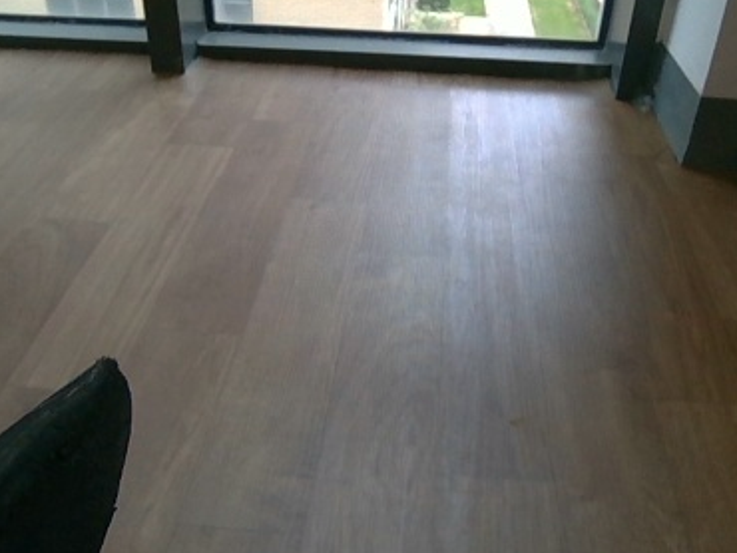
The surface at column 20, row 522 lies at a distance from the surface at column 500, row 374 of about 30.7 inches.
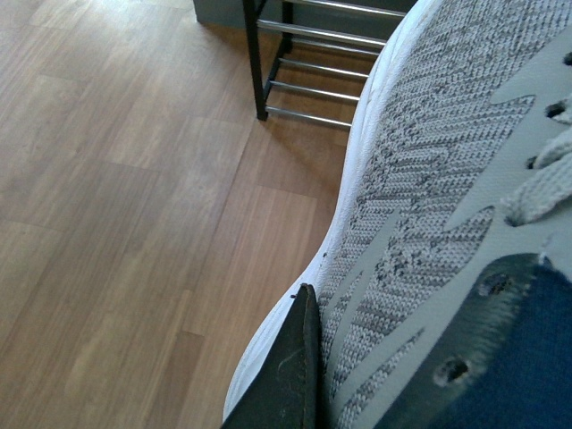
The surface at column 172, row 140 lies at a distance from the surface at column 79, row 74 of about 12.7 inches.
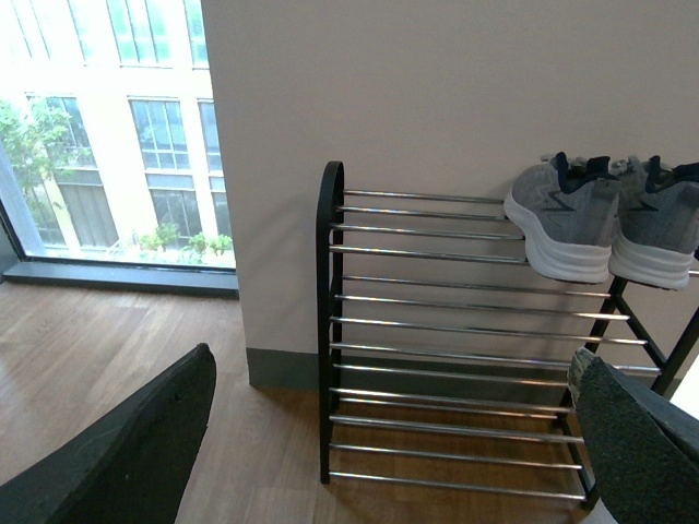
The surface at column 18, row 442 lies at a distance from the surface at column 336, row 16 of about 38.0 inches.
